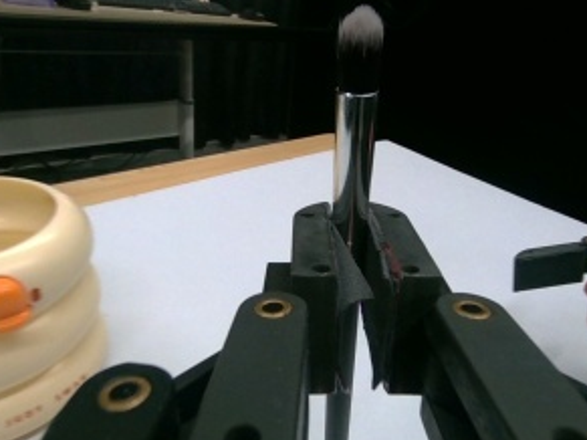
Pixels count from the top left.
Depth to the brush @ x=356, y=130, please. Measure in cm. Round it.
Answer:
Estimated at 9 cm.
Depth to point x=436, y=142, please. Measure in cm. Round it.
Answer:
Estimated at 139 cm.
Depth to point x=563, y=194, please. Measure in cm. Round it.
Answer:
Estimated at 112 cm.
Depth to point x=113, y=261, please. Measure in cm. Round it.
Answer:
Estimated at 34 cm.
